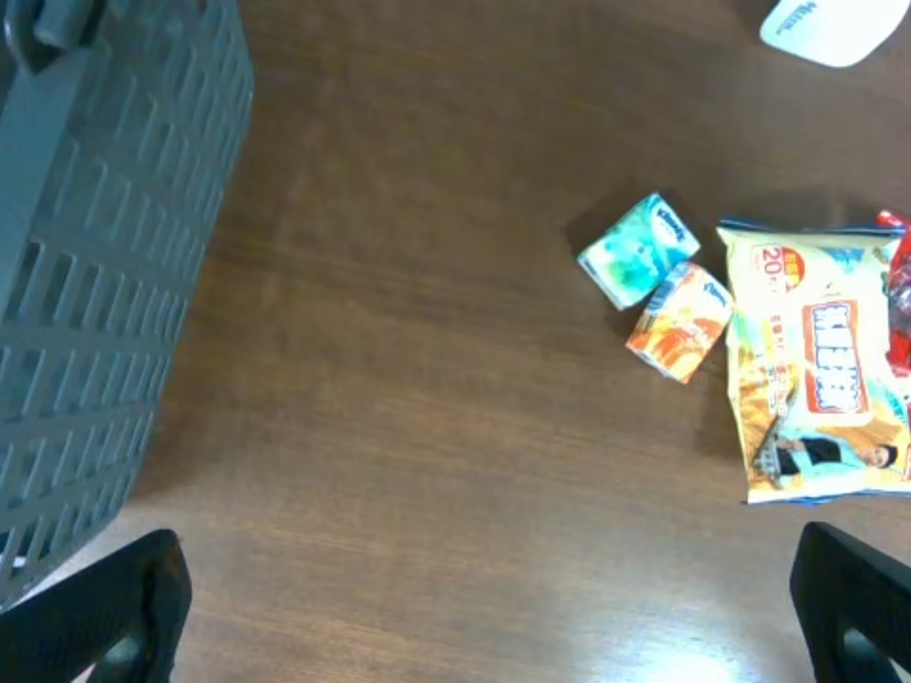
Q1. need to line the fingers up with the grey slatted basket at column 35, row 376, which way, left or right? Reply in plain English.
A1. In this image, the grey slatted basket sits on the gripper's left.

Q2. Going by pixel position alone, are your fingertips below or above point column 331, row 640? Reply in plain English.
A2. The fingertips appear above point column 331, row 640 in the picture.

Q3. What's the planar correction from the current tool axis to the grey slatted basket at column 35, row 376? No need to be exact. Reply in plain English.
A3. The alignment correction needed for the grey slatted basket at column 35, row 376 in gripper coordinates is 0.17 meters left and 0.04 meters down.

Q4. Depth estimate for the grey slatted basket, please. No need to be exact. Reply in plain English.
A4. The photo places the grey slatted basket at a depth of 0.22 meters.

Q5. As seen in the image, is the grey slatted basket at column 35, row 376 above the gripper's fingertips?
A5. Yes.

